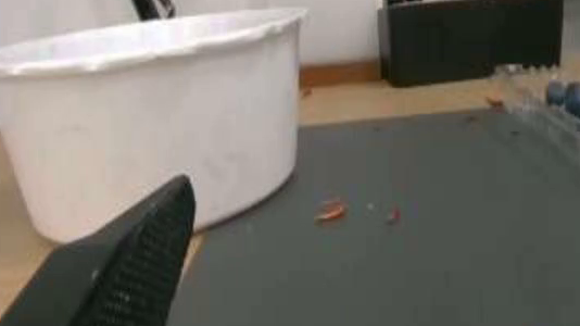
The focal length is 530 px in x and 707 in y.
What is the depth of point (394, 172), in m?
0.39
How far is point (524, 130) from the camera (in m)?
0.45
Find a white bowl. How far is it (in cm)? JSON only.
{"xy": [160, 113], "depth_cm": 29.2}
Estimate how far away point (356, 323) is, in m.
0.23
